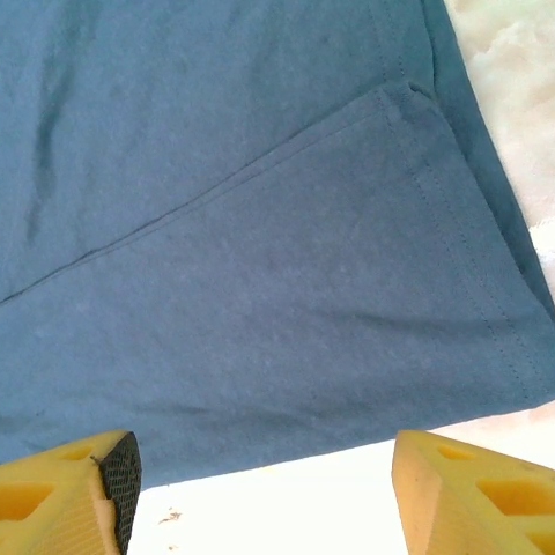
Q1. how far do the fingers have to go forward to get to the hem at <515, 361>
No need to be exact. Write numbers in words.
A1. Sixty-seven millimetres

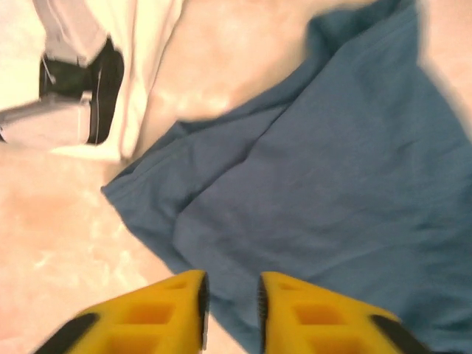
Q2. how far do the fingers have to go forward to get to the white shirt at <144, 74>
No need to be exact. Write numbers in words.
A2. One hundred fifty-eight millimetres

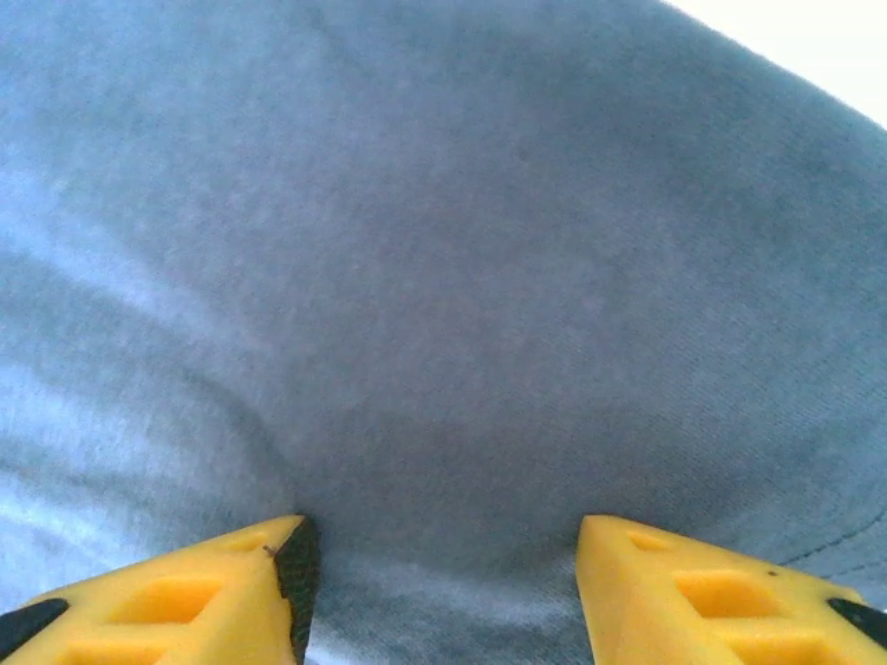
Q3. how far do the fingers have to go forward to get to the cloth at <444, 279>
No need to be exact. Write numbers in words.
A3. Nine millimetres

